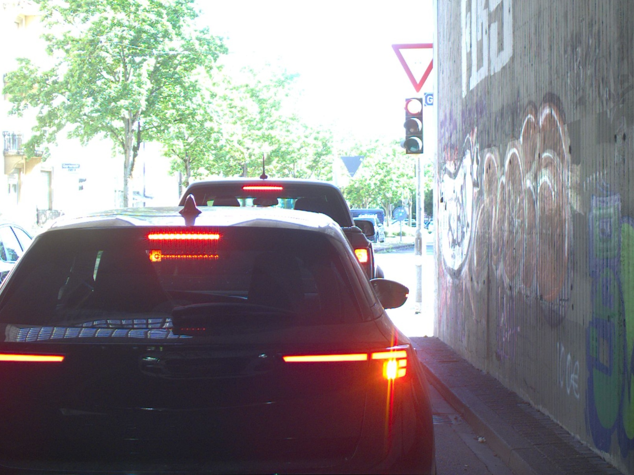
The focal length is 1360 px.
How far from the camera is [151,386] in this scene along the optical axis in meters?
4.28

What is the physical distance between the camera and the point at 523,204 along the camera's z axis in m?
10.7

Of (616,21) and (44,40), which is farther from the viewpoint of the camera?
(44,40)

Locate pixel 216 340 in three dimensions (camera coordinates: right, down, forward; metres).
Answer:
(-0.32, 0.33, 4.39)

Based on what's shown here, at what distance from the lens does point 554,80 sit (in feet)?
31.1

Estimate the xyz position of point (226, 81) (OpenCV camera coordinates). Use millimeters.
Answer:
(-4455, -7665, 67210)

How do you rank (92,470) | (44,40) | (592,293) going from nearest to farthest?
(92,470)
(592,293)
(44,40)

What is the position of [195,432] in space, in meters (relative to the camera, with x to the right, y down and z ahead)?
(-0.39, 0.62, 4.32)

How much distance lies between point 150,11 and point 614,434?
161 feet

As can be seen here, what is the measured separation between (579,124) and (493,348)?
3.98 m

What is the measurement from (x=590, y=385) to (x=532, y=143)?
254 centimetres

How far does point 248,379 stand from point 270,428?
20cm

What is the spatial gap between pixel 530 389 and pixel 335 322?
6.15 m

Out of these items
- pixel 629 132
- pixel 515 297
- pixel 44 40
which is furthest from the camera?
pixel 44 40

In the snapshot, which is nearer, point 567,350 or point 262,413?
point 262,413

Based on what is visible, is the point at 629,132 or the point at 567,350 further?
the point at 567,350

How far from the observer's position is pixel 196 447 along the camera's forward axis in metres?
4.35

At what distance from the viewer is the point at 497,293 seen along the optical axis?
12.0m

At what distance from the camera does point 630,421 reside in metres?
7.36

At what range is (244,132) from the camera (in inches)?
2647

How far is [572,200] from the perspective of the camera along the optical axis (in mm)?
8886

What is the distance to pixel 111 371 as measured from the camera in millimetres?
4231

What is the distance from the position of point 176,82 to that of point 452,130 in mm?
44995
